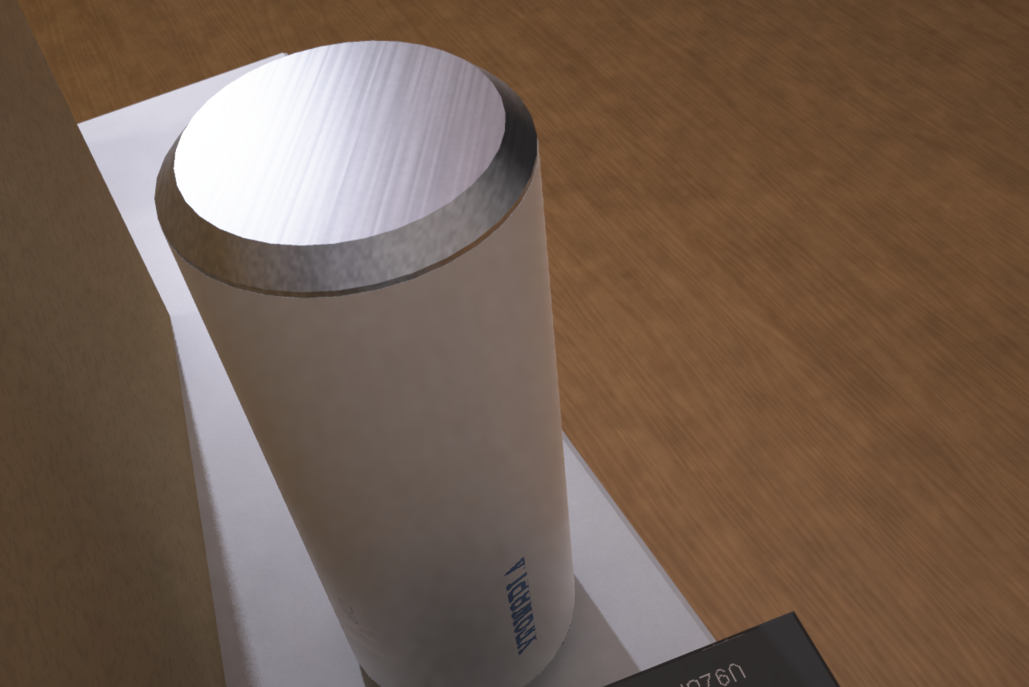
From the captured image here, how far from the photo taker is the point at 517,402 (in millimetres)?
156

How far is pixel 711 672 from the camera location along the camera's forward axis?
14.7 cm

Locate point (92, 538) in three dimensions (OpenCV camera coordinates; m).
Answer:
(-0.068, 0.031, 0.165)

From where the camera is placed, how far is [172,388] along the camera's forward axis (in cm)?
27.7

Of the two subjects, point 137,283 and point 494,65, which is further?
point 494,65

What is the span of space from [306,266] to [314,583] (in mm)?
140

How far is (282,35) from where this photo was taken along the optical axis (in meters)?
1.997

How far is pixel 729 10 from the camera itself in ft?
6.304

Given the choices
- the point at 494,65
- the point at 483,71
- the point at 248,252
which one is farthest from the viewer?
the point at 494,65

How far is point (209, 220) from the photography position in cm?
12.8

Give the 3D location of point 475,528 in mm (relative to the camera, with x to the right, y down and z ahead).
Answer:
(-6, 30, 169)

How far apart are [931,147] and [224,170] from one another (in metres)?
1.653

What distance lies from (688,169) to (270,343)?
1545 millimetres

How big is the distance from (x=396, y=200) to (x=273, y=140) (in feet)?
0.075

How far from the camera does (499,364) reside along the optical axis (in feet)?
0.479

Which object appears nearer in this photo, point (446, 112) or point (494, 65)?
point (446, 112)

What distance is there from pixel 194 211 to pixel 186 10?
2166mm

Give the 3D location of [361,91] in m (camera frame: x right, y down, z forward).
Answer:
(-0.022, -0.036, 0.145)

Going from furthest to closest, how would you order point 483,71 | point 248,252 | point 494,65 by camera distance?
point 494,65 > point 483,71 > point 248,252

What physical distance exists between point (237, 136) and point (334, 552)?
0.074 meters

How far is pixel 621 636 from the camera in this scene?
0.752 feet

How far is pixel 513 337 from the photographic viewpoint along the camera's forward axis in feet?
0.478

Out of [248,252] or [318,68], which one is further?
[318,68]
